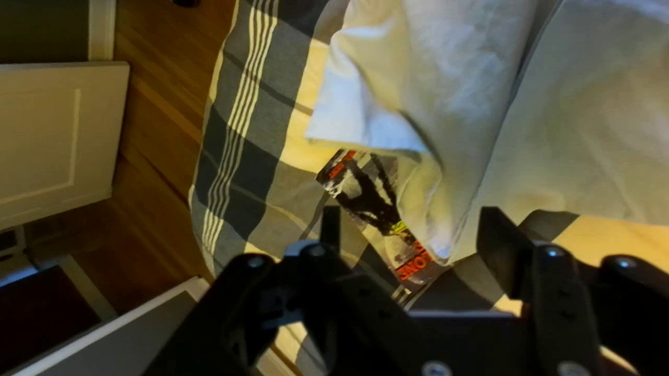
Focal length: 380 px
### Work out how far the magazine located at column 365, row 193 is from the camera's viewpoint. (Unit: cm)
43 cm

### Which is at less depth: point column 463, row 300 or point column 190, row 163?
Point column 463, row 300

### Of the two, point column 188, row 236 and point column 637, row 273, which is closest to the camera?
Point column 637, row 273

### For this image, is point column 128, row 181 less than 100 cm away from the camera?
Nope

